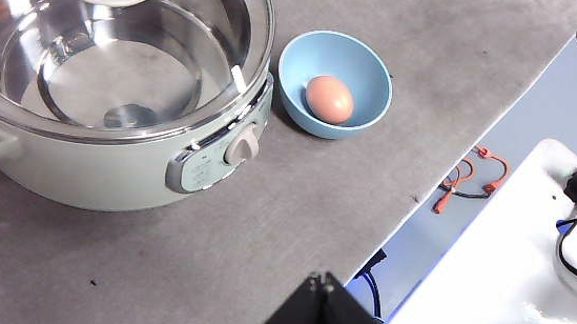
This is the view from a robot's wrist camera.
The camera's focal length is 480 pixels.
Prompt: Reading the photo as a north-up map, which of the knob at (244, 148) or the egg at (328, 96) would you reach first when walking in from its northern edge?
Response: The egg.

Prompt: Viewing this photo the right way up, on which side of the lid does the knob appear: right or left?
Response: Right.

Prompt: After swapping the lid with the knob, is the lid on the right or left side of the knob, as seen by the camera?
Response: Right.

